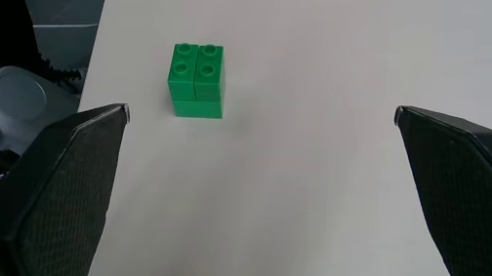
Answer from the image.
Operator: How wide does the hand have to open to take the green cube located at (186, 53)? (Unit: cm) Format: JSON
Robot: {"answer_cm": 1.4}
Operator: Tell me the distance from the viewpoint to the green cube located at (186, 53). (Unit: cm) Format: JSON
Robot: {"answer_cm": 22.6}
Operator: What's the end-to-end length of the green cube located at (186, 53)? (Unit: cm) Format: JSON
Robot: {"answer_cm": 3.4}
